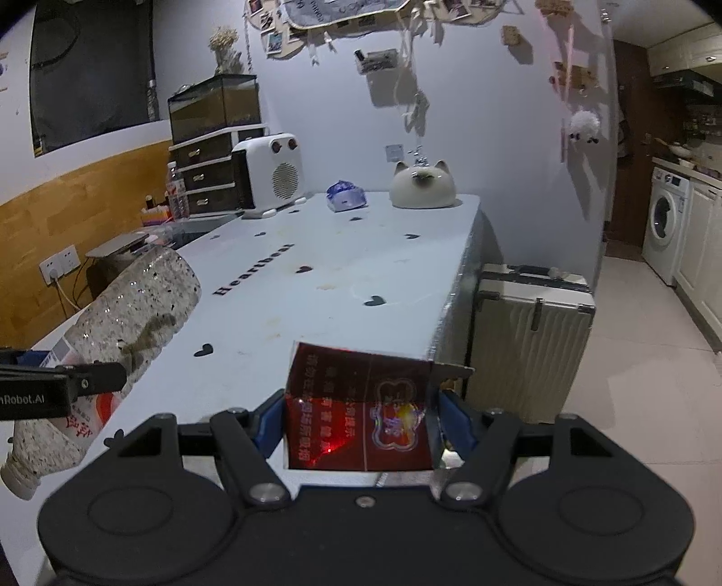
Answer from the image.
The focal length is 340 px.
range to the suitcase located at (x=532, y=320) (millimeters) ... 833
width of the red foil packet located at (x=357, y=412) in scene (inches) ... 2
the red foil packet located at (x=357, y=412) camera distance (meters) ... 0.12
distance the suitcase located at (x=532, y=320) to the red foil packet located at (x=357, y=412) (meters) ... 0.84
